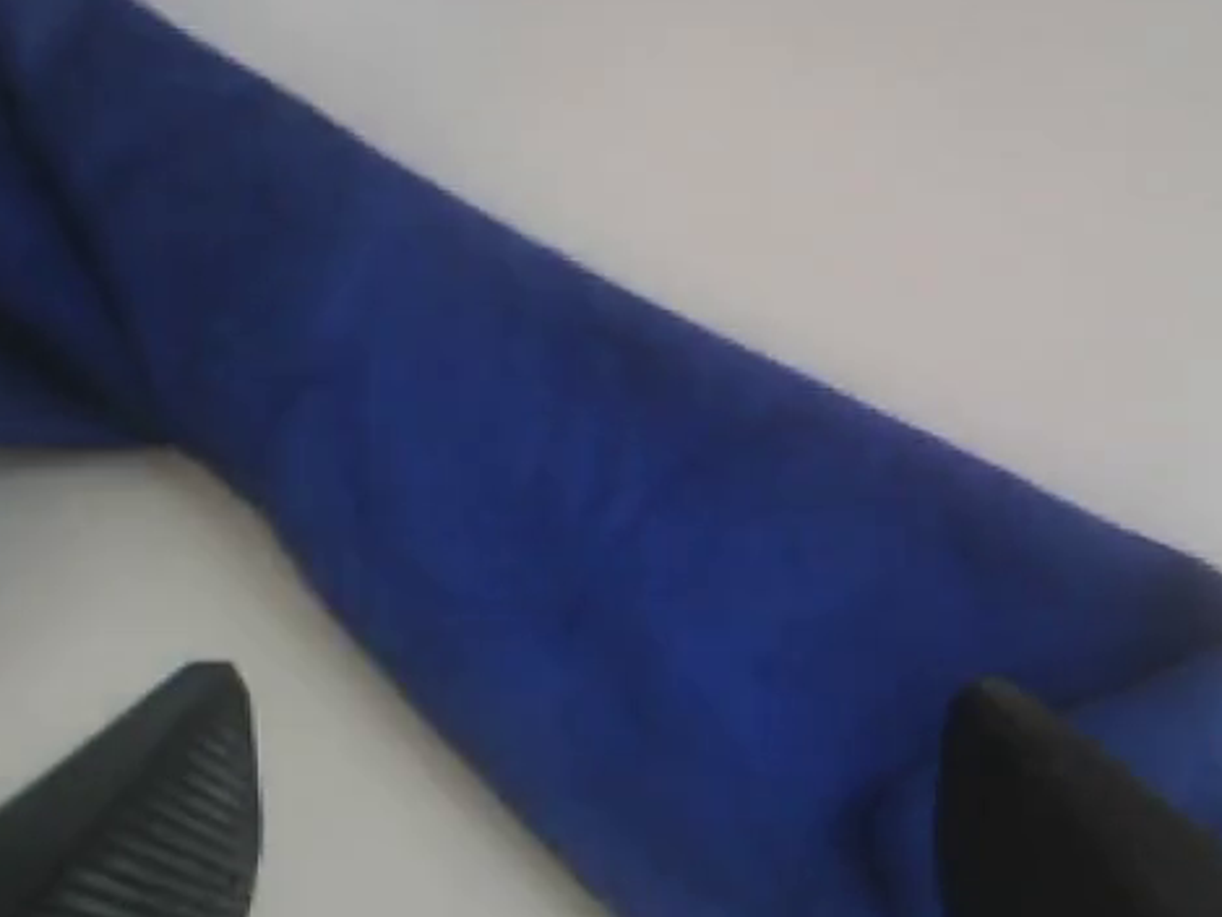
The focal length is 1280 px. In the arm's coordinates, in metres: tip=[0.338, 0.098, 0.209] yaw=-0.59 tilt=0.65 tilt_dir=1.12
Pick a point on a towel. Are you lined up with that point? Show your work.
Towel: at (631, 511)
Where the gripper would land if lowered vertically: (661, 792)
Error right in the image ≈ -0.008 m
Error up in the image ≈ 0.069 m
Image right, in the arm's axes = (cos(yaw), sin(yaw)) = (cos(-0.59), sin(-0.59)) = (0.831, -0.556)
Image up, in the arm's axes = (-sin(yaw), cos(yaw)) = (0.556, 0.831)
Move = error right × image right + error up × image up = -0.008 × (0.831, -0.556) + 0.069 × (0.556, 0.831) = (0.032, 0.062) m
New position = tip + move = (0.338, 0.098) + (0.032, 0.062) = (0.370, 0.160) m
Length of the move = √(0.032² + 0.062²) = 0.070 m
Lined up (within 0.02 m)? 0.070 ≥ 0.02, so no
